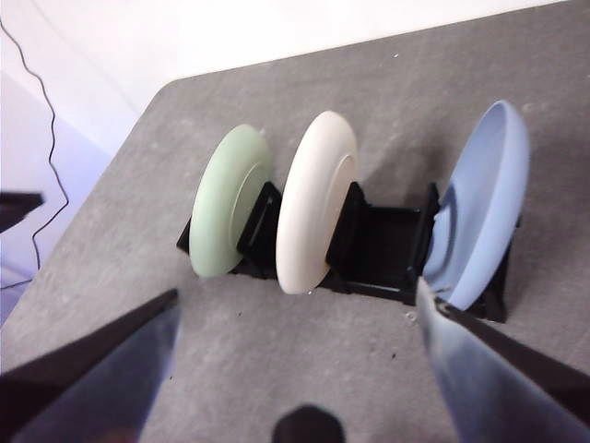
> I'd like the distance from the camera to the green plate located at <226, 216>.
The camera is 0.461 metres from the green plate located at <226, 216>.
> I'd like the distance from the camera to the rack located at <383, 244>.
The camera is 0.495 metres from the rack located at <383, 244>.
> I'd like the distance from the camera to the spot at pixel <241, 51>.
The camera is 0.871 metres from the spot at pixel <241, 51>.
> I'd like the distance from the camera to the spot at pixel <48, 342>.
The camera is 0.708 metres from the spot at pixel <48, 342>.
